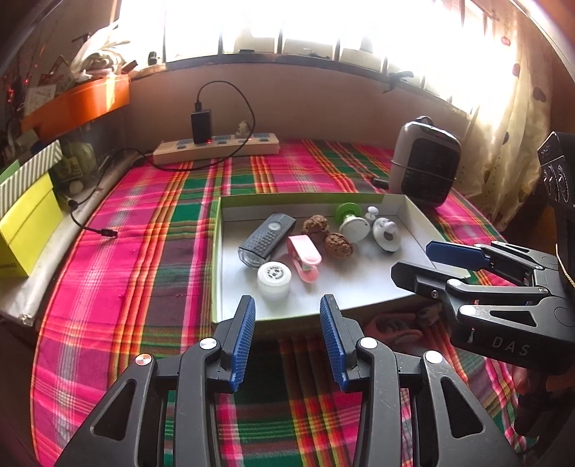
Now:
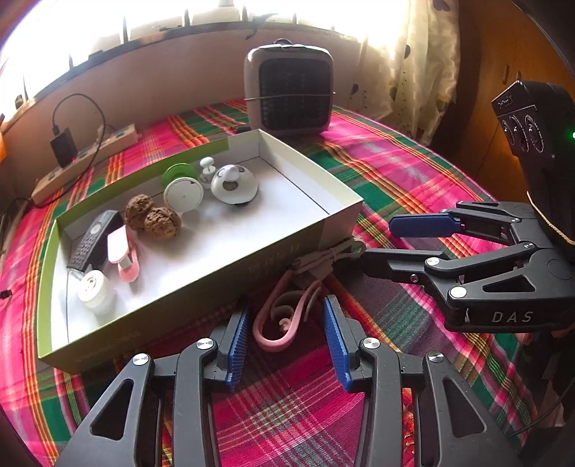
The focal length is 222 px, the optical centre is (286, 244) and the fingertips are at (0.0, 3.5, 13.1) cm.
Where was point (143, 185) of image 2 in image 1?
[311, 205]
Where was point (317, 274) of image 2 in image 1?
[431, 320]
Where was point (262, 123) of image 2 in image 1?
[401, 186]
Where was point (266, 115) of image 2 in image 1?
[405, 181]
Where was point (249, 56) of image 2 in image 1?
[406, 127]
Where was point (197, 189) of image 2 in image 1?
[366, 230]
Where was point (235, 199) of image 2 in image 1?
[388, 247]
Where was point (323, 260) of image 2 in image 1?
[436, 311]
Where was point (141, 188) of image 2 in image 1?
[310, 207]
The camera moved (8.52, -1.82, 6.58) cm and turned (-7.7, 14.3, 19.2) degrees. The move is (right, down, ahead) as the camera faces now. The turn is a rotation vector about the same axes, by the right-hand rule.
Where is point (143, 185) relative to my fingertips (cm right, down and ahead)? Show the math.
In image 1: (311, 205)
Lens distortion: too large to triangulate
Depth by eye ≈ 17.3 cm
Right of the camera ≈ -13.6 cm
Down from the camera ≈ -5.5 cm
Offset = (right, down, depth) − fingertips = (-13.6, -5.5, 17.3) − (0.0, 3.5, 13.1) = (-13.6, -9.0, 4.2) cm
Between the fingers? no
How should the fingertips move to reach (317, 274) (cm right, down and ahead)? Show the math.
In image 1: (431, 320)
Lens distortion: too large to triangulate
Depth by eye ≈ 13.5 cm
Right of the camera = (x − centre x) × depth / focal length = (317 − 286) × 13.5 / 222 = 1.9 cm
Down from the camera = (y − centre y) × depth / focal length = (274 − 244) × 13.5 / 222 = 1.8 cm
Offset = (right, down, depth) − fingertips = (1.9, 1.8, 13.5) − (0.0, 3.5, 13.1) = (1.9, -1.7, 0.4) cm
Between the fingers? maybe
